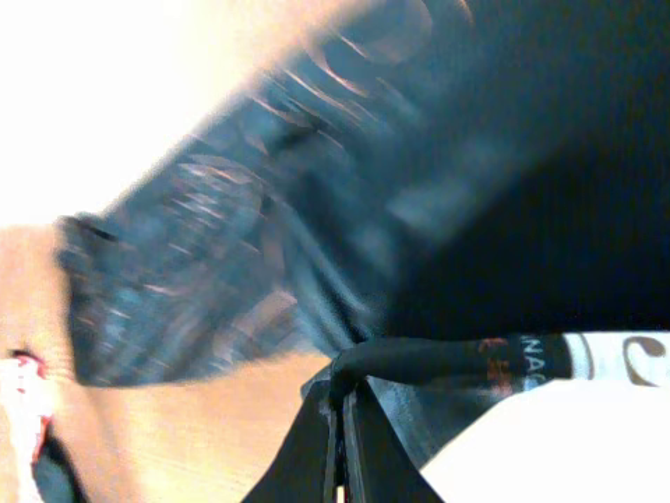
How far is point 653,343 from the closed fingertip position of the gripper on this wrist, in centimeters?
9.4

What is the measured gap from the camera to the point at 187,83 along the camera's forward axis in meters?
0.287

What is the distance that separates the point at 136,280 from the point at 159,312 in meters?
0.045

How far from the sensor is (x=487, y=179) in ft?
0.502

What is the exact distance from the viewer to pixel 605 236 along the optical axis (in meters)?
0.131

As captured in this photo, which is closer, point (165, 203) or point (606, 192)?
point (606, 192)

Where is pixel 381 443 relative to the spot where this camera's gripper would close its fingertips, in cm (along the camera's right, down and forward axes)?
(0.6, -0.6, -2.9)

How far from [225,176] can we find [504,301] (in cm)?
17.6

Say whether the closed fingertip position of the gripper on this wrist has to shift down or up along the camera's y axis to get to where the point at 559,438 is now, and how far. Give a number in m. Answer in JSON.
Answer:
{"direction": "down", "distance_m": 0.027}

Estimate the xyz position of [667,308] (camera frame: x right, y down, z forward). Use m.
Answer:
(0.092, 0.016, 0.123)

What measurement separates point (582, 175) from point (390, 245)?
0.077m

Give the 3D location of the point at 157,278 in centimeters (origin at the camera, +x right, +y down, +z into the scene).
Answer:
(-13.4, 2.0, 34.1)

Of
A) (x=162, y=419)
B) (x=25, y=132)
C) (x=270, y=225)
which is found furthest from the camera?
(x=25, y=132)

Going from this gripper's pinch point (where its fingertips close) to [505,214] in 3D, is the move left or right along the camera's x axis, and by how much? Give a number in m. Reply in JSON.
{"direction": "right", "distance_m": 0.057}

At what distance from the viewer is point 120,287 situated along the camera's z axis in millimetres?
391

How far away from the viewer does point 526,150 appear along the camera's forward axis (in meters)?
0.143

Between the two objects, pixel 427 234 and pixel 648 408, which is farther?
pixel 427 234

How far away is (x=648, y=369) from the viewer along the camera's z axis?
127 millimetres

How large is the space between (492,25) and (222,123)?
0.541ft

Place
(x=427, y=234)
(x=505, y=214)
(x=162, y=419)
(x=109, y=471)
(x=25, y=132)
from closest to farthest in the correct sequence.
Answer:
(x=505, y=214), (x=427, y=234), (x=162, y=419), (x=109, y=471), (x=25, y=132)

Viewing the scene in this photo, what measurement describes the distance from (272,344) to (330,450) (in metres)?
0.192

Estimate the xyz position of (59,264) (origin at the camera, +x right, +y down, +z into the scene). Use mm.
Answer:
(-334, 16, 548)

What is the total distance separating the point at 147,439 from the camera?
1.357ft

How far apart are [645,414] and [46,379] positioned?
2.543ft

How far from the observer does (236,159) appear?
256 mm

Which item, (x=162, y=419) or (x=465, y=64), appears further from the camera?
(x=162, y=419)

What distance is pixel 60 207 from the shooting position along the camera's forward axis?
1.717ft
